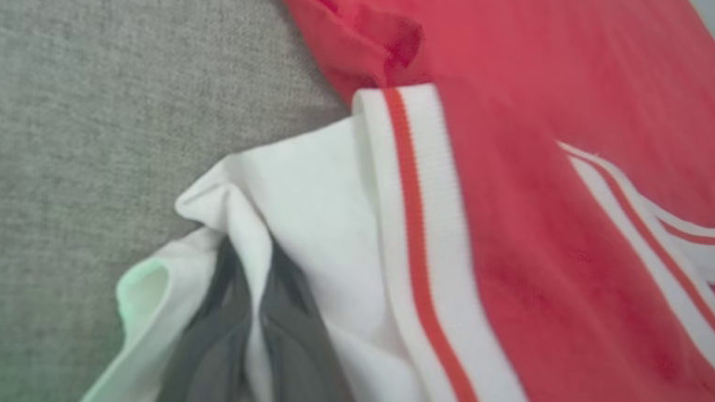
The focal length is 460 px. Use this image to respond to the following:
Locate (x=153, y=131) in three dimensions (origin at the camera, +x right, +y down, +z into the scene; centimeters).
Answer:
(-3.6, -1.2, 7.6)

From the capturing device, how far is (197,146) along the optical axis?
0.080 metres

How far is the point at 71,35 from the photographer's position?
0.235 ft

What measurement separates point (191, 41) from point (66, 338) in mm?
58

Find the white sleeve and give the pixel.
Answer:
(310, 220)

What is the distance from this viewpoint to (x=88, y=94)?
0.233 ft

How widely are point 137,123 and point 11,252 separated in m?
0.029

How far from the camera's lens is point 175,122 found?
0.079 m

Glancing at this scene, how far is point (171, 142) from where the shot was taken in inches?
3.06

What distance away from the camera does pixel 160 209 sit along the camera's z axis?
0.243 feet

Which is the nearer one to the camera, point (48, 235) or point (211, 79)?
point (48, 235)

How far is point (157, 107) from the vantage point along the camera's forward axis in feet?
0.254

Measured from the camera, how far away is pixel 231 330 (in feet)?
0.228

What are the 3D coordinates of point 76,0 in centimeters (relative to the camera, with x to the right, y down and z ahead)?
(-5.1, -3.7, 7.3)

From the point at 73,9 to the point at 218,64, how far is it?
29 millimetres
